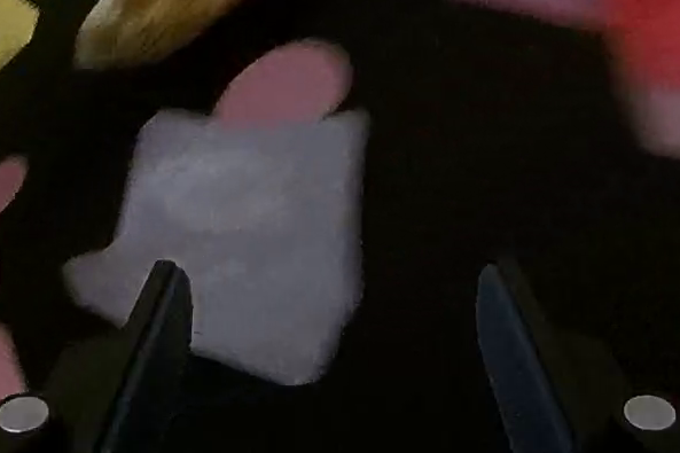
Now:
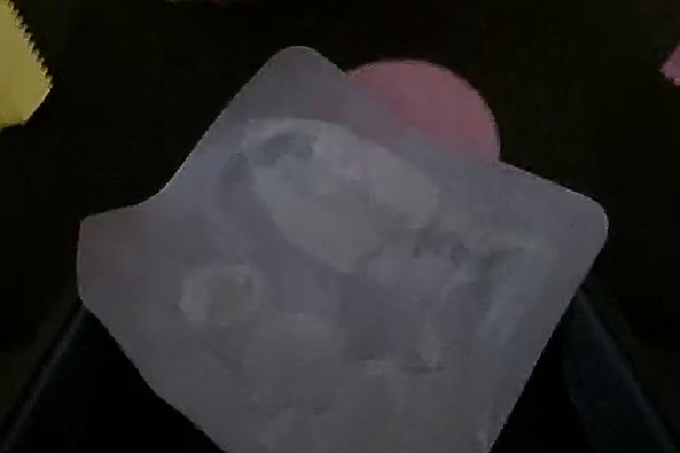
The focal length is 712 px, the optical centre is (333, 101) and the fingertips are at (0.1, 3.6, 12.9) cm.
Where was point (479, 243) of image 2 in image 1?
[302, 178]
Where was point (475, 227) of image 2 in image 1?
[297, 170]
